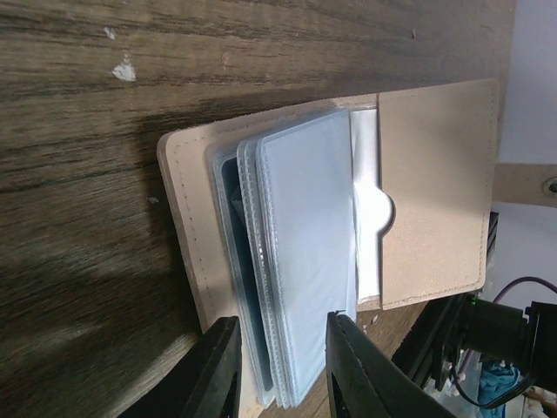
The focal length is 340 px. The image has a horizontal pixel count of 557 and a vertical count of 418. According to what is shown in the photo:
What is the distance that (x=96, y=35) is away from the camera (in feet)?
0.233

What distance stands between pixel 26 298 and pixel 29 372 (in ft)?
0.052

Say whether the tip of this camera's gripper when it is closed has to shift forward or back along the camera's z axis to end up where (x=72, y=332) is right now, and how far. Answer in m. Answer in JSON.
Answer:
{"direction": "back", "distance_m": 0.020}

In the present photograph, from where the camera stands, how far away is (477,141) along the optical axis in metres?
0.149

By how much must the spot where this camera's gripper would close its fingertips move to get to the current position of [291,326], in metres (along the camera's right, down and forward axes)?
(0.003, 0.002, 0.012)

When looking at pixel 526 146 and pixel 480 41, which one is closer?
pixel 480 41

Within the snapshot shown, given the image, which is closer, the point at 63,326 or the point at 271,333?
the point at 63,326

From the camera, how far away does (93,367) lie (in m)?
0.080

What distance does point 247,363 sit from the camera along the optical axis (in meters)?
0.109

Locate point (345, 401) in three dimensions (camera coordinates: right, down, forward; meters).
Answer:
(0.014, 0.043, 0.078)

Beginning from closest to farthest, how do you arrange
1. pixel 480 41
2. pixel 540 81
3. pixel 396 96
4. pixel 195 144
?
pixel 195 144, pixel 396 96, pixel 480 41, pixel 540 81

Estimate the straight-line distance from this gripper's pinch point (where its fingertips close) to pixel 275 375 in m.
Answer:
0.025

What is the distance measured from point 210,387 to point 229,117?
0.073m

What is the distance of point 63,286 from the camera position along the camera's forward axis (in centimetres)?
7.2

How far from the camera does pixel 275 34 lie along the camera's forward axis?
113 mm

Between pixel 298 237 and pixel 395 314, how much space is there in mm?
179

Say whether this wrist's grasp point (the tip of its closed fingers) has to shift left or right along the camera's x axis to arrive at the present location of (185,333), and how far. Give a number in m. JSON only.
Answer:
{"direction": "left", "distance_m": 0.029}

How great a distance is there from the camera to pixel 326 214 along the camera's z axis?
0.391ft

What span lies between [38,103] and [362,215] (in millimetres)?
121

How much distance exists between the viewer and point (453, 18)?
27.1 cm

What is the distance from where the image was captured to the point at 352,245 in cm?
14.2

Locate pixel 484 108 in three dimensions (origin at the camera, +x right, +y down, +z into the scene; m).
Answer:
(0.086, -0.044, 0.144)

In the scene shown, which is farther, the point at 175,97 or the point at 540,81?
the point at 540,81

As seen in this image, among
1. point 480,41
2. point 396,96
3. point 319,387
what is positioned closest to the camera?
point 396,96

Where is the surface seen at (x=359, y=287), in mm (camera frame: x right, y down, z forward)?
(37, 36, 163)

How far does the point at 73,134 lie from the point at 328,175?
0.249ft

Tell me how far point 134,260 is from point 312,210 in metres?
0.055
